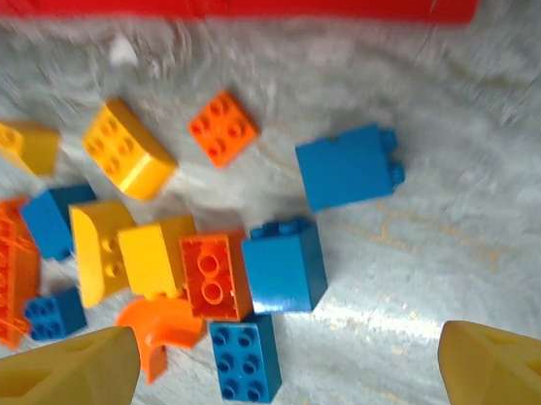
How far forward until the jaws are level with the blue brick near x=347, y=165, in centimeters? 8.7 centimeters.
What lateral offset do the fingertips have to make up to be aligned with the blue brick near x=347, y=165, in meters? 0.027 meters right.
